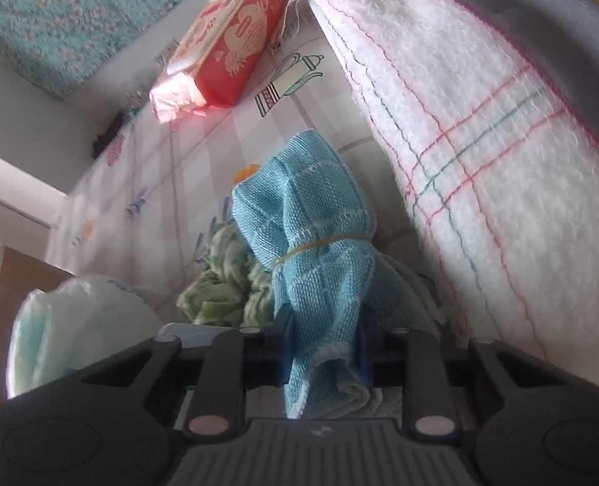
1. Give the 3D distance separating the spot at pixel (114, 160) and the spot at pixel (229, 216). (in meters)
0.366
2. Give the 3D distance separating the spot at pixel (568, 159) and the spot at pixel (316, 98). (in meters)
0.211
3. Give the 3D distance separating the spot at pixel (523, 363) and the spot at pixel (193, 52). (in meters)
0.386
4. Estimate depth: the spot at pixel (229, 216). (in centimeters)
29.2
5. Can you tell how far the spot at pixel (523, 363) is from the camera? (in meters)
0.073
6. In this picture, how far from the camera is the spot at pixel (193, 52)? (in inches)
13.7
